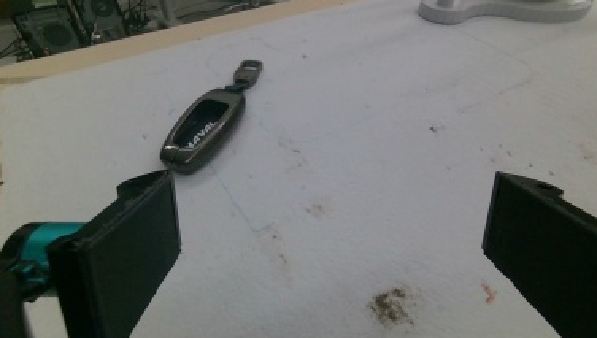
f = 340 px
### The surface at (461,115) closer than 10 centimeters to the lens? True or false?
False

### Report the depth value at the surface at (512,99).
31.2 centimeters

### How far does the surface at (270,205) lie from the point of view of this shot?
22.1 centimeters

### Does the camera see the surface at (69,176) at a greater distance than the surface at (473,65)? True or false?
False

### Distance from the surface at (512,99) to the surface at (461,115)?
6.1 centimeters

